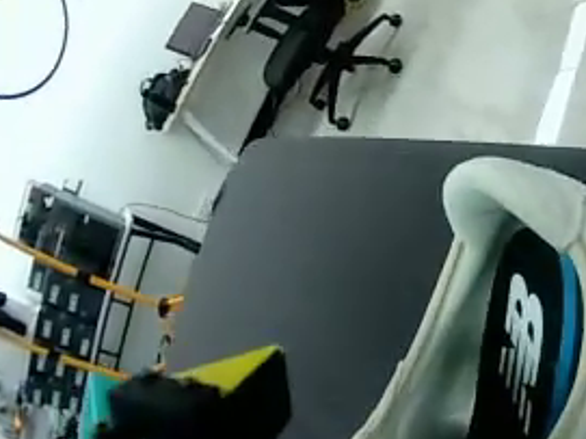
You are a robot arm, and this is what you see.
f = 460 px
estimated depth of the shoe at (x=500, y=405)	6 in
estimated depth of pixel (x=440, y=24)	74 in
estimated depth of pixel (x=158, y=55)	115 in
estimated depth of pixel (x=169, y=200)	123 in
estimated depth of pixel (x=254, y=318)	21 in
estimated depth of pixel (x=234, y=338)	22 in
